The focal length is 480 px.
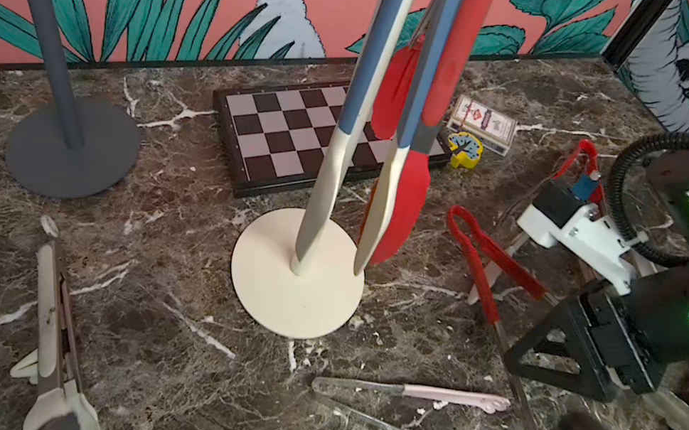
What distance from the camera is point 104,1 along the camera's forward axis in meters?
0.566

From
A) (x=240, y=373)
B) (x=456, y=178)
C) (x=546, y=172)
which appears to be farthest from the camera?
(x=546, y=172)

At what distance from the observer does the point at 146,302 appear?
0.450 meters

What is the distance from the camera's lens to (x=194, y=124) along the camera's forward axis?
22.83 inches

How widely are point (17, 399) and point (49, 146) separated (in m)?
0.253

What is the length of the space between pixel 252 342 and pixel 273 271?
7.1cm

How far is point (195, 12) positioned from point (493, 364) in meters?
0.542

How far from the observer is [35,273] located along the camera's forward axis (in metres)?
0.436

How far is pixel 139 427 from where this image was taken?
0.395m

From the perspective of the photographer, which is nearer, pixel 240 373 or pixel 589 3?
pixel 240 373

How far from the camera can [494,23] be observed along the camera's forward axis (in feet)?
2.659

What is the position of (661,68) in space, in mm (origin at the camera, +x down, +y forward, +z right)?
(-252, 887, 569)

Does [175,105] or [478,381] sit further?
[175,105]

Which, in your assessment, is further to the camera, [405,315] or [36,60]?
[36,60]

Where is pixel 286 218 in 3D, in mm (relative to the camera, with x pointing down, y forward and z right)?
(2, 534, -67)

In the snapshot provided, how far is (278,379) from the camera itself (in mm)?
444

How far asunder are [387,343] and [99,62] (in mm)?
512

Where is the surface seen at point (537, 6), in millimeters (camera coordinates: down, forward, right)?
(-337, 811, 326)

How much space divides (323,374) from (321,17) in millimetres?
476

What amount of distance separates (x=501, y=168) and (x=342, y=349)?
0.341 meters

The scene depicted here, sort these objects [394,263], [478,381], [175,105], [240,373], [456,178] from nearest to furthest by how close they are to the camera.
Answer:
[240,373]
[478,381]
[394,263]
[175,105]
[456,178]

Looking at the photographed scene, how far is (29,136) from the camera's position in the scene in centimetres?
50.5

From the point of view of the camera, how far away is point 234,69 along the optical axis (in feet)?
2.136
